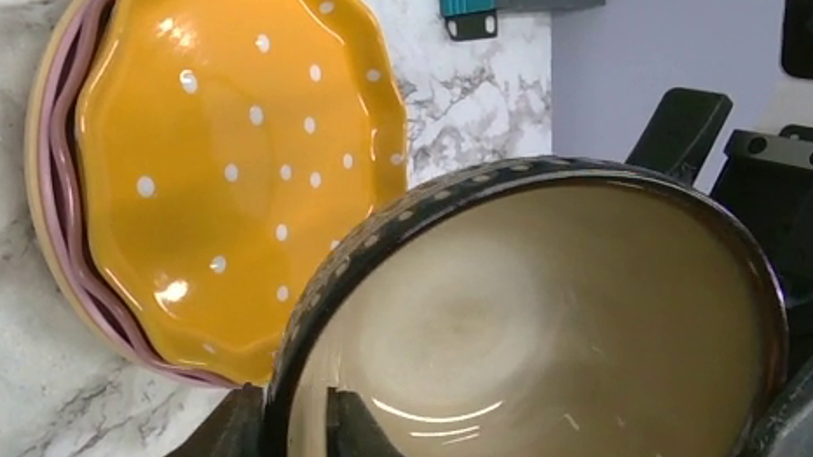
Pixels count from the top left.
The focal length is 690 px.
What is the depth gap between the gripper fingertips and the top plate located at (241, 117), along the approach direction only? Tell me briefly.
Answer: The top plate is 18.3 cm ahead.
left or right of the gripper, the top plate? Tell me briefly.
Answer: I'd say left.
